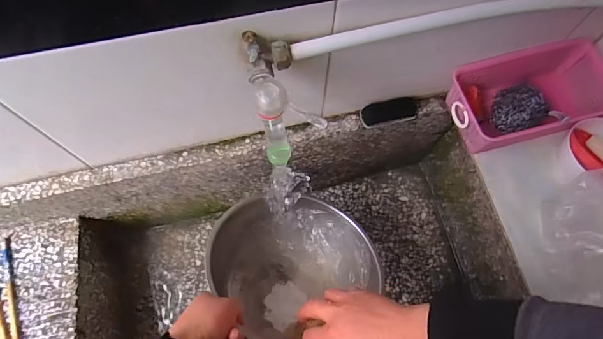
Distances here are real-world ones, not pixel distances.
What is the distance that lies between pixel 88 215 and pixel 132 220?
0.082m

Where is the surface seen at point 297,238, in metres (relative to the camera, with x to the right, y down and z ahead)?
(-0.006, 0.104, 0.570)

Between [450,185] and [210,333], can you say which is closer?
[210,333]

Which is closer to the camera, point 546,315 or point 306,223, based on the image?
point 546,315

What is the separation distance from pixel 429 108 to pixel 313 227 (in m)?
0.247

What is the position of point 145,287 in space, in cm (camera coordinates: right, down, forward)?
(-27.4, 20.6, 66.3)

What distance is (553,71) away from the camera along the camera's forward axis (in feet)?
1.784

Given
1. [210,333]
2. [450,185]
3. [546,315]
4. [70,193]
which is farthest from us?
[450,185]

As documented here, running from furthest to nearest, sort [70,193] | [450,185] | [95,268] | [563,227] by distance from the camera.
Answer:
[450,185] → [95,268] → [70,193] → [563,227]

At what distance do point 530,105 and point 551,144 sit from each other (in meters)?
0.074

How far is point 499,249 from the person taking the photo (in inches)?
21.77

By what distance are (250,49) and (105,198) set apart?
0.336 metres

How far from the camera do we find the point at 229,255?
549 millimetres

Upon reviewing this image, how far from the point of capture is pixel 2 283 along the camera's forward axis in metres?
0.522

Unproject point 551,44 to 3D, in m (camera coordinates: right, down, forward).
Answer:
(0.328, -0.164, 0.497)

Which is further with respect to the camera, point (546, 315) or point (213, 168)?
point (213, 168)

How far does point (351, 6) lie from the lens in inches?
14.76

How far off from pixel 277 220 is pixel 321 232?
2.73 inches

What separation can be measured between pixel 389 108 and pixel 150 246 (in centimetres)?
48.1

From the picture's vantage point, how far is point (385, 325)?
1.206ft

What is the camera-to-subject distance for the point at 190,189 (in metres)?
0.587

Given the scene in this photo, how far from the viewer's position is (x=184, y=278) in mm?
663

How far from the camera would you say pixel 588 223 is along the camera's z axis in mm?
413
